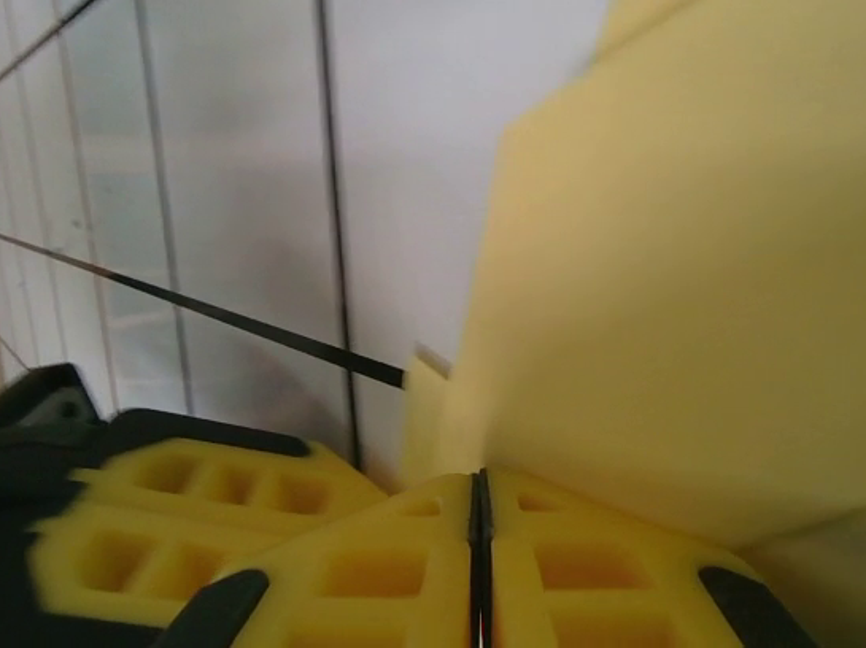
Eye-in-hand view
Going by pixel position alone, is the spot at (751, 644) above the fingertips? no
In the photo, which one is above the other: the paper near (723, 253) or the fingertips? the paper near (723, 253)
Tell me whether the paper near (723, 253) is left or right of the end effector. right
